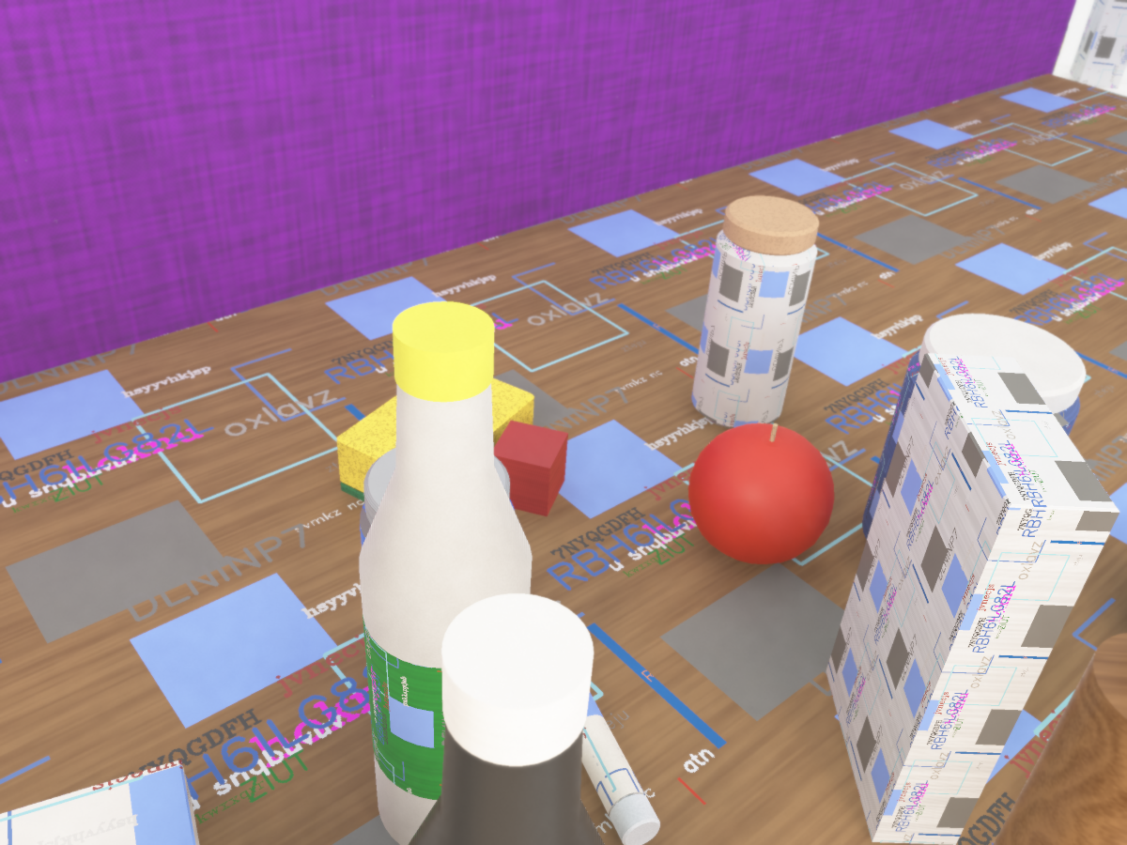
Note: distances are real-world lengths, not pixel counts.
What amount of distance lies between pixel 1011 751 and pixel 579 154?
61.0 cm

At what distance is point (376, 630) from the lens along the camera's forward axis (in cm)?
34.8

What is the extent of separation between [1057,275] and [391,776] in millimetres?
747

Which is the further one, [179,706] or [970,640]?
[179,706]

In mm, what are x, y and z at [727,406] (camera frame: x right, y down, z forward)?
(105, -11, 652)

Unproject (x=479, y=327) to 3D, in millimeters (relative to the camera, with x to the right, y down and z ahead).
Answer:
(-25, -28, 302)

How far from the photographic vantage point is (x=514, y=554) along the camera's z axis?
34.1cm

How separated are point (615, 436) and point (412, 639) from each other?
0.333m

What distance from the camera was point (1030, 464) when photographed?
0.339 metres

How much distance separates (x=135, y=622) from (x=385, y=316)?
0.322m

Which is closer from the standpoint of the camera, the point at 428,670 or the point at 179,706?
the point at 428,670

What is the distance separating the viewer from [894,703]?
1.344 feet

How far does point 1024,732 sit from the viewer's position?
48.0cm

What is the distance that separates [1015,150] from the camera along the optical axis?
3.737ft

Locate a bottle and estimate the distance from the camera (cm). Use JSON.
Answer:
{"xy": [432, 546], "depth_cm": 32.4}

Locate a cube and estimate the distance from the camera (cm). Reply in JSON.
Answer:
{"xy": [532, 465], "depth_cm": 56.8}

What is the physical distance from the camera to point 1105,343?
2.597 feet

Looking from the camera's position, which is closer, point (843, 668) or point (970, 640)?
point (970, 640)

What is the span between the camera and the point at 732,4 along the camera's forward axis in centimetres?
93.3
